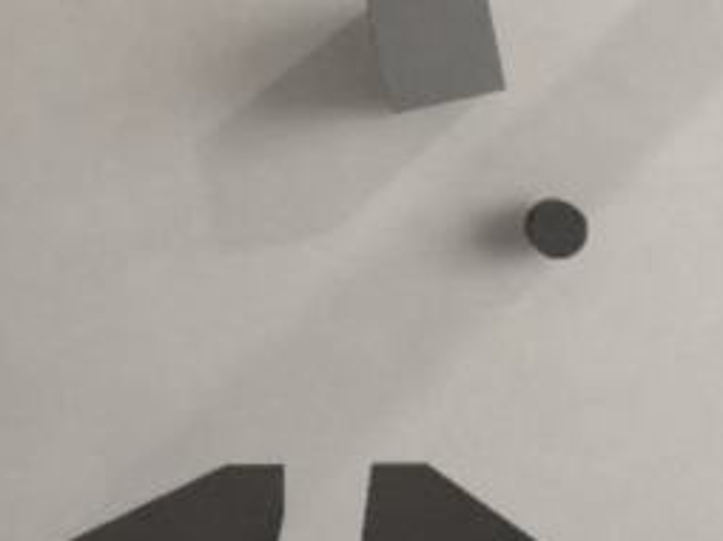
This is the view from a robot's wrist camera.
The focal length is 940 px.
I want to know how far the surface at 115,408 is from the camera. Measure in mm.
463
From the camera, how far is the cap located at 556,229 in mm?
425
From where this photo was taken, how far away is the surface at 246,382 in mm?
460
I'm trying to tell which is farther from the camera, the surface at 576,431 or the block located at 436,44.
surface at 576,431
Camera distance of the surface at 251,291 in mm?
451
